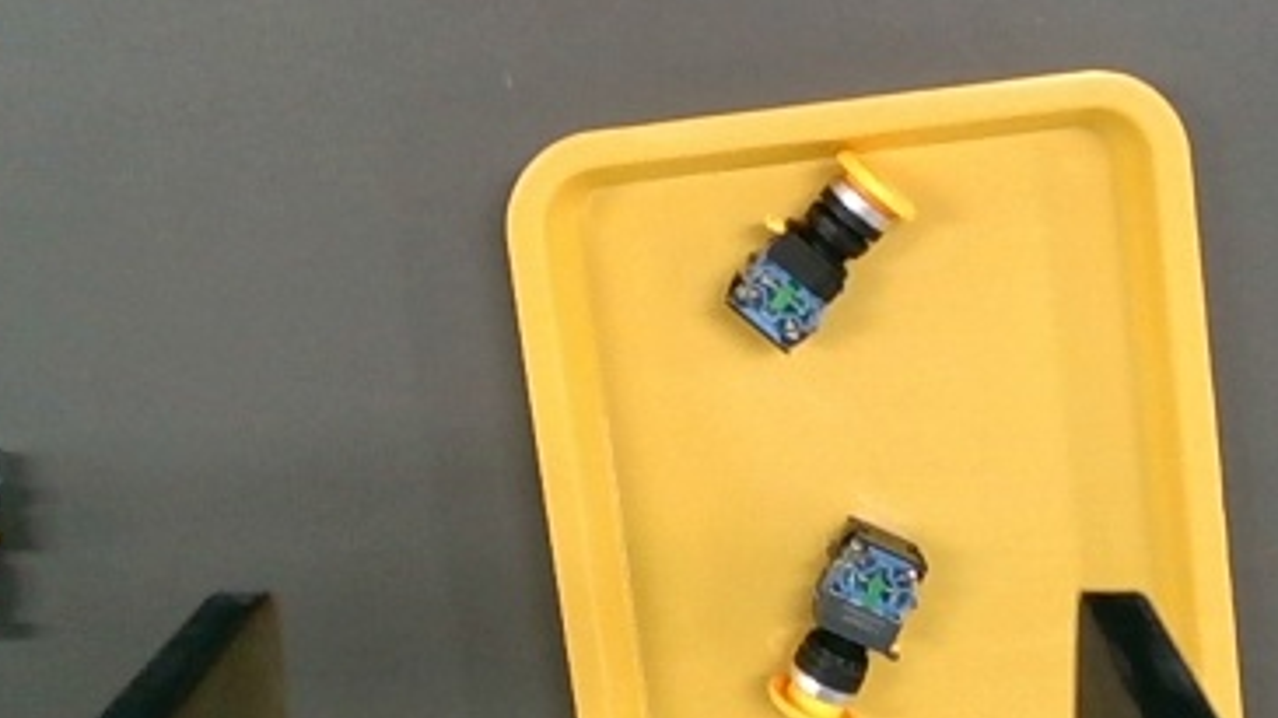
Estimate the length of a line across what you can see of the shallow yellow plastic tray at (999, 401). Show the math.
True size ≈ 26.2 cm
Opposite edges: (555, 549), (1215, 467)
Size in pixels = √((1215 − 555)² + (549 − 467)²) = 665 px
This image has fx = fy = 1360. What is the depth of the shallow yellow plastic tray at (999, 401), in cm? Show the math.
Distance = focal length × true size / size in pixels = 1360 × 26.2 / 665 = 53.6 cm
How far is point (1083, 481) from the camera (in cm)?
55.8
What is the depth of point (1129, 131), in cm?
52.6
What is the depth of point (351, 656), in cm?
56.9
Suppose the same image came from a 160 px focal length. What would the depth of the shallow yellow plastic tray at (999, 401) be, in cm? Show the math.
Distance = focal length × true size / size in pixels = 160 × 26.2 / 665 = 6.3 cm
